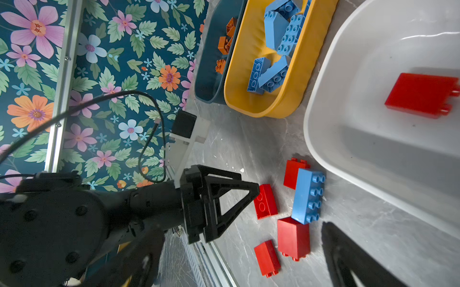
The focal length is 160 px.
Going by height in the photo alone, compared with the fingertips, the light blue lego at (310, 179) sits higher.
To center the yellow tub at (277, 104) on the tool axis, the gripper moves 5 centimeters right and 3 centimeters up.
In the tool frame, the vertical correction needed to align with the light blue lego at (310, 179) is 5 centimeters down.
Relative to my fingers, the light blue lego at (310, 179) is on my right.
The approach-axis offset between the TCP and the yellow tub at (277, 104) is 16 centimeters.
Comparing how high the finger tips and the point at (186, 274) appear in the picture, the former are higher.
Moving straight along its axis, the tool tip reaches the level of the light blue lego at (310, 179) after 10 centimeters.
